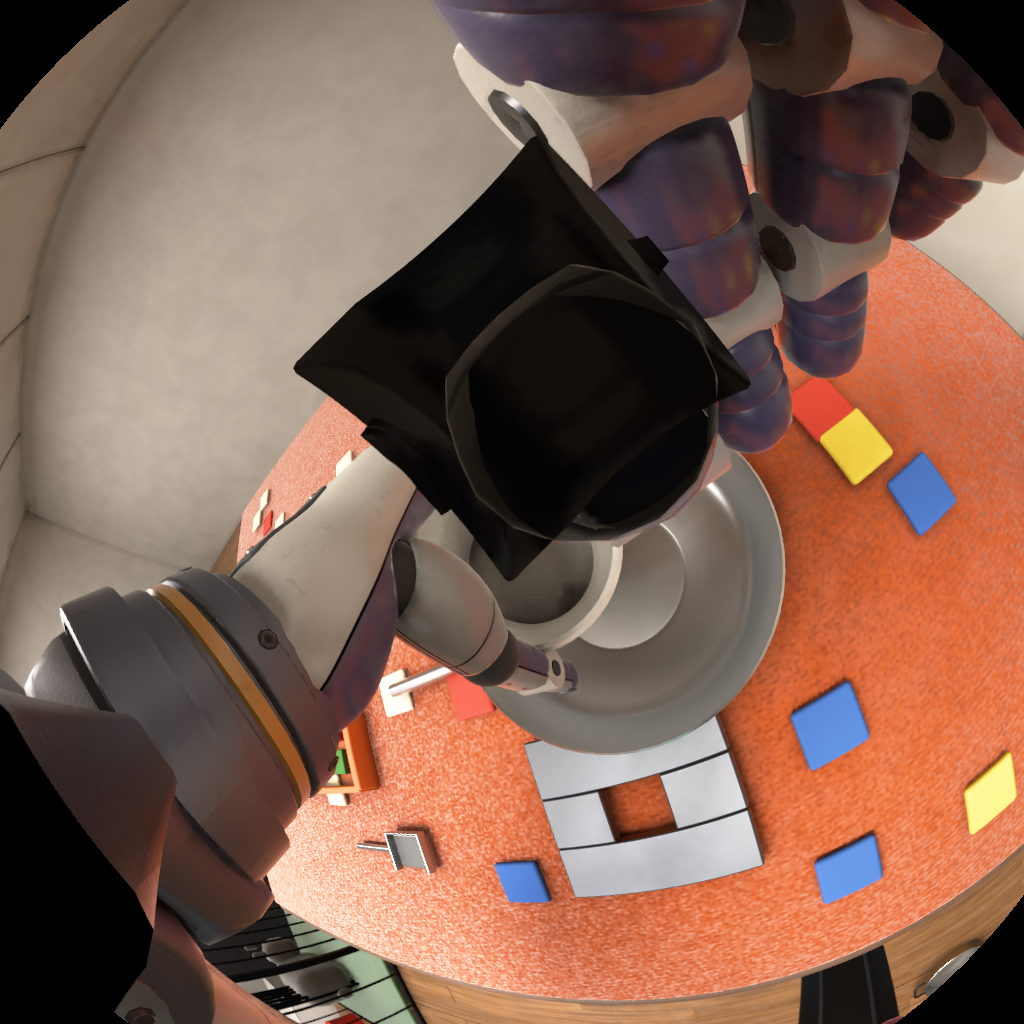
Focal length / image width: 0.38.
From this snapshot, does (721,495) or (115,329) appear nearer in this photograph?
(721,495)

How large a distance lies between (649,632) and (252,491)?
4.155 m

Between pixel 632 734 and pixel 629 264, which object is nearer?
pixel 629 264

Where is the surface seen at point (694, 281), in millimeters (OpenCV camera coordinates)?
(16, -20, 27)

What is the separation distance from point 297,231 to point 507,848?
114.39 inches

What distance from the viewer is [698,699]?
20.9cm

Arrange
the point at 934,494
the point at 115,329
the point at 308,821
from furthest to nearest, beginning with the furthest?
the point at 115,329
the point at 308,821
the point at 934,494

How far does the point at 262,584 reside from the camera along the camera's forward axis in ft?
0.223

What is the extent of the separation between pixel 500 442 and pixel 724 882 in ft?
1.164

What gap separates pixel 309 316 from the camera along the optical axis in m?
2.255

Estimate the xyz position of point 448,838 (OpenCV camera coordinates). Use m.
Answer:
(-0.067, 0.347, 0.303)

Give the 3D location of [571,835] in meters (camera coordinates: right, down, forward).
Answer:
(0.048, 0.263, 0.233)

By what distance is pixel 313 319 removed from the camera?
228.6cm

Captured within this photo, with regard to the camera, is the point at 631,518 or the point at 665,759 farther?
the point at 665,759

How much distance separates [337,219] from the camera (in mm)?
1773

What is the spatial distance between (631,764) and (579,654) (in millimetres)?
99

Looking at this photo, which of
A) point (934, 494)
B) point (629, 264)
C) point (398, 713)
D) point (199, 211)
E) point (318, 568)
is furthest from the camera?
point (199, 211)

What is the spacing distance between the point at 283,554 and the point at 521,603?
175mm

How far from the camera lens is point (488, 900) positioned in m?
0.250

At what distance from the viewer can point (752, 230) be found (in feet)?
0.076

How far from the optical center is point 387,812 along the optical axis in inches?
14.03

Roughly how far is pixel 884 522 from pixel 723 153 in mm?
313

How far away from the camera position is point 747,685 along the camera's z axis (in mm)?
220
